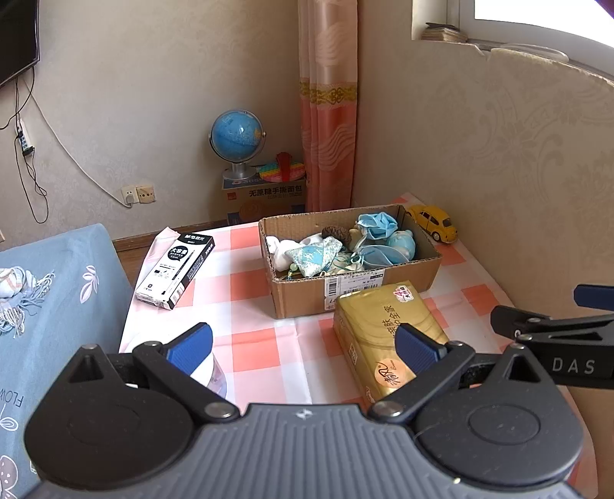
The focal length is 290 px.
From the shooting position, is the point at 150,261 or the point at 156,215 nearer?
the point at 150,261

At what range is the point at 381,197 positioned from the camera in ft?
2.60

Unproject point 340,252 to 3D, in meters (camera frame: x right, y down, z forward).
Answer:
(0.052, -0.008, 0.401)

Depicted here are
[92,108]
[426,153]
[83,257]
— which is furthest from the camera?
[92,108]

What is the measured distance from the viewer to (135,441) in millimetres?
40

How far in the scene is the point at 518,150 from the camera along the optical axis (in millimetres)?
303

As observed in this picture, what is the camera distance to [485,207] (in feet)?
1.32

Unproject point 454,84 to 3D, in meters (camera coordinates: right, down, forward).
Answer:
(0.272, -0.312, 0.390)

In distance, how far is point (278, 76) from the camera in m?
1.02

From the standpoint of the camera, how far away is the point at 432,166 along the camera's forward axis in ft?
1.72

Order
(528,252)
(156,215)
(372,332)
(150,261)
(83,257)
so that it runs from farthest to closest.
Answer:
(156,215) > (83,257) > (150,261) > (528,252) > (372,332)

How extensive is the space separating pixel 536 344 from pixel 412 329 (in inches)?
2.44

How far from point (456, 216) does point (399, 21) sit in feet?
1.56

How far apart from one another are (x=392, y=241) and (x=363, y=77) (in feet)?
2.04

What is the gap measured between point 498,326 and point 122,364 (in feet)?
0.63

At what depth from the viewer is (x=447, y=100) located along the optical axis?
0.42 meters

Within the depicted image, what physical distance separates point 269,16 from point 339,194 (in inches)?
31.47

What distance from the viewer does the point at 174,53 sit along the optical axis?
2.755ft

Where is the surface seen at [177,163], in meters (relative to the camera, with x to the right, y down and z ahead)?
(-0.561, -0.423, 1.143)

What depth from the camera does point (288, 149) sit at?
123.4cm

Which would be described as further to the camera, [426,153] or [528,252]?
[426,153]

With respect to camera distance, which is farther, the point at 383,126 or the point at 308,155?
the point at 308,155

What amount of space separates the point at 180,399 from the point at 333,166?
90.5cm
